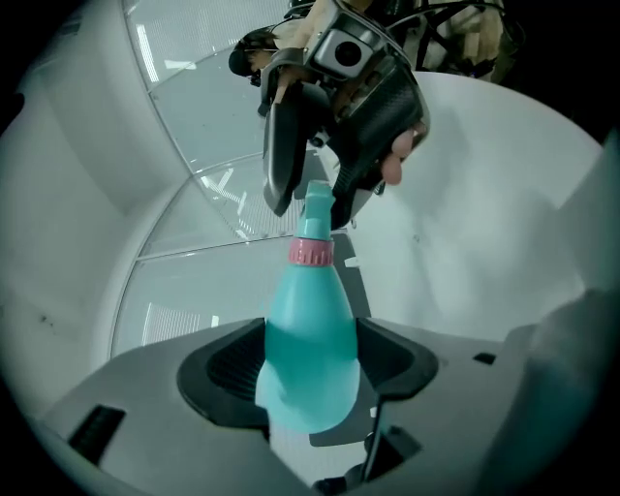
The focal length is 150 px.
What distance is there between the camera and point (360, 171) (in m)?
0.09

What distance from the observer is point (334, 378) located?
66 mm

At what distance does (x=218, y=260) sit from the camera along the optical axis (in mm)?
721

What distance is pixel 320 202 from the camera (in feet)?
0.26

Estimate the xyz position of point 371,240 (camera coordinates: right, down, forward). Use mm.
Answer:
(192, -20, 433)

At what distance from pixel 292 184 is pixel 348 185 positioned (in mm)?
38

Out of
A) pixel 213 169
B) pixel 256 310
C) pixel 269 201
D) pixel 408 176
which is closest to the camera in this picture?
pixel 269 201

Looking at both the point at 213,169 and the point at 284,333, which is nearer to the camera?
the point at 284,333

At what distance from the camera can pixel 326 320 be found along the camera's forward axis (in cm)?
7.2

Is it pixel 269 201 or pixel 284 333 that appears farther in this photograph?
pixel 269 201

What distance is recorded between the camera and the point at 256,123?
1.14 metres

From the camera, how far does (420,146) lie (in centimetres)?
16.7

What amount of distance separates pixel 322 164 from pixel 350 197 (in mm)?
1161

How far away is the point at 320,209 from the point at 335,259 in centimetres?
55.3

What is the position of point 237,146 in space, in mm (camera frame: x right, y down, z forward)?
(-776, -1089, 1307)

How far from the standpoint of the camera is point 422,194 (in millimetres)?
193

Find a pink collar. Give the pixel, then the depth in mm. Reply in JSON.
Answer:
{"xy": [311, 251], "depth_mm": 78}

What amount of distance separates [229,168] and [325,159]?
1.12m
